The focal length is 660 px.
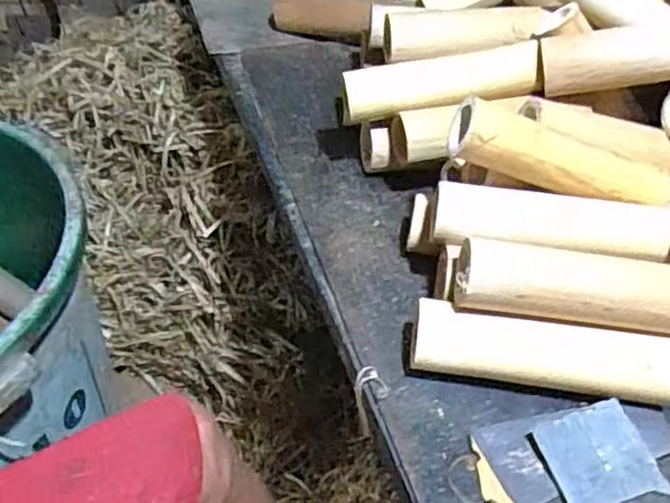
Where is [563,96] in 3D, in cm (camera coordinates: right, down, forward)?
(20.3, -13.8, 58.0)

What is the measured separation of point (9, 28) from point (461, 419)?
6.638 ft

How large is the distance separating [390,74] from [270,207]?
416mm

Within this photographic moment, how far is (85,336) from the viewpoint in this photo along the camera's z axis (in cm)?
74.3

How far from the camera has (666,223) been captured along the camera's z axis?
0.48 m

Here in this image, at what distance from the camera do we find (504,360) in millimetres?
454

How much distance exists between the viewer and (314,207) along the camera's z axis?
60.4cm

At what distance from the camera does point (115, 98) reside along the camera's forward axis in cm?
102.1

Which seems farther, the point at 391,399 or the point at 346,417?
the point at 346,417

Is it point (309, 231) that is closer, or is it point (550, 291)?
point (550, 291)

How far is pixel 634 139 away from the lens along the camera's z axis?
56.7cm

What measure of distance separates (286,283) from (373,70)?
47.0 cm

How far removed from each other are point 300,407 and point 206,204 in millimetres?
327

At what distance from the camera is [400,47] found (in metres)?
0.62

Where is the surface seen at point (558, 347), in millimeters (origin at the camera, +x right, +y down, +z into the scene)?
(152, 65, 448)

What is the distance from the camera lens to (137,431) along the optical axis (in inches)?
20.34

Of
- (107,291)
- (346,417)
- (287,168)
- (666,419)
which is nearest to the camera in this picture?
(666,419)

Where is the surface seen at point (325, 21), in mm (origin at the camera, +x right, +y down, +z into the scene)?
(-11, -290, 833)

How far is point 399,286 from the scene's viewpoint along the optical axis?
0.54 meters

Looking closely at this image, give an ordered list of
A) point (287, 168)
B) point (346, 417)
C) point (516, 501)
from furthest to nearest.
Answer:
point (346, 417), point (287, 168), point (516, 501)

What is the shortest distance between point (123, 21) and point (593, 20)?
0.80 meters

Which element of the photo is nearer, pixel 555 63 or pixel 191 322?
pixel 555 63

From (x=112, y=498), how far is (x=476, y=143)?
0.36 m
